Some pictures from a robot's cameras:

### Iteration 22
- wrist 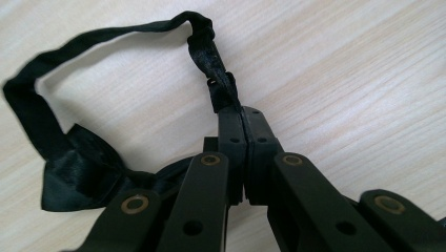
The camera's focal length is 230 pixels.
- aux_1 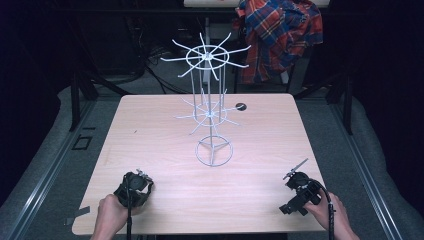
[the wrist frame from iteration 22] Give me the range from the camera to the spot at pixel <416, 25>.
119 millimeters
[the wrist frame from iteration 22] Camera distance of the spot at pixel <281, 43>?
123 millimeters

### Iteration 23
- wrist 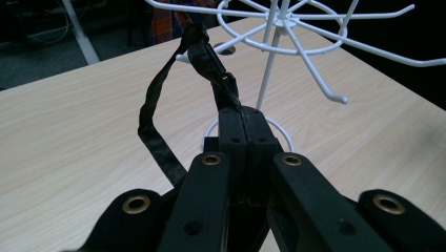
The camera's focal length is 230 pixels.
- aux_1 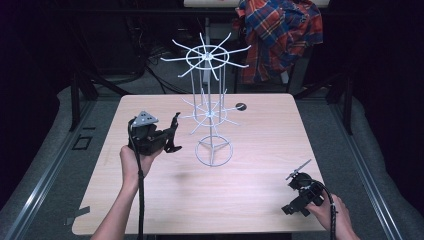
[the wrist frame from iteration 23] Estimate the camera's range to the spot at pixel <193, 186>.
64 millimeters
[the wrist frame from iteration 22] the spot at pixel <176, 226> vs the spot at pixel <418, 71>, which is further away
the spot at pixel <418, 71>
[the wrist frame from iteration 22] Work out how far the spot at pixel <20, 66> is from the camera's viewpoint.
132 millimeters
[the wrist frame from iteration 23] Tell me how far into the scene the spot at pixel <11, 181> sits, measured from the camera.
287 millimeters
